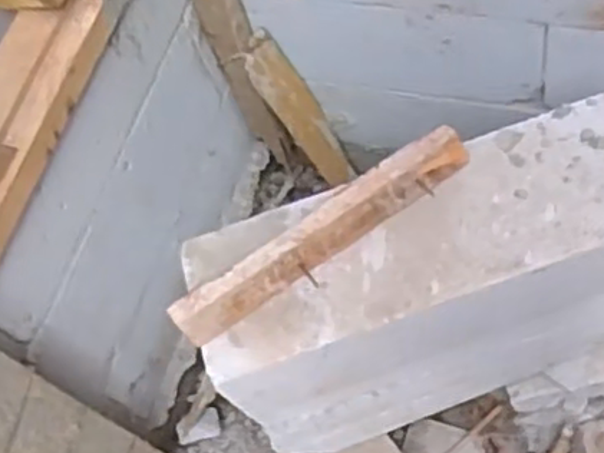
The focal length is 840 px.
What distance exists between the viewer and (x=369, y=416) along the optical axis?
48.42 inches

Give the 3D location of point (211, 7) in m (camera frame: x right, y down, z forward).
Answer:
(-0.129, -0.320, 1.276)

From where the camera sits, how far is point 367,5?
4.064 feet

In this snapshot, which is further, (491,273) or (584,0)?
(584,0)

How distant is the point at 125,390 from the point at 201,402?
17.0 cm

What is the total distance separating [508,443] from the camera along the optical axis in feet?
1.54

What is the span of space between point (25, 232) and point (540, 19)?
0.72 metres

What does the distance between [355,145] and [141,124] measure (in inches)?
19.39

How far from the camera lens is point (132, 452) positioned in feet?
4.13

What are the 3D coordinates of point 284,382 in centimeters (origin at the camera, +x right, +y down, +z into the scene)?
(-2.0, 19.8, 106.5)

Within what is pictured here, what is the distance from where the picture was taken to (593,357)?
4.384 feet

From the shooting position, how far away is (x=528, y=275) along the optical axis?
978 millimetres

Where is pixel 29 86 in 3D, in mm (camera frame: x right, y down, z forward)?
(-313, -161, 1029)

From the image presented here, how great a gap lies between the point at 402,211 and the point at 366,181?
0.214 ft

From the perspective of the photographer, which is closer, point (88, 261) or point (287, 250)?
point (287, 250)

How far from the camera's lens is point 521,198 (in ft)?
3.25

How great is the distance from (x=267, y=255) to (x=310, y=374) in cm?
17.0

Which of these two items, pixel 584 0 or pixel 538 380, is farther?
pixel 538 380

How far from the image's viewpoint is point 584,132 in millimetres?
1015

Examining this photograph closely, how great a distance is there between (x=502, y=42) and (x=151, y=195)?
0.56 metres

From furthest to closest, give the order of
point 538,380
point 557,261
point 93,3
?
point 538,380 → point 93,3 → point 557,261

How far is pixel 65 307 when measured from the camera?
1.12 metres

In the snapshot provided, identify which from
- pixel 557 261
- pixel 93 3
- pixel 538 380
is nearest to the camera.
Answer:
pixel 557 261
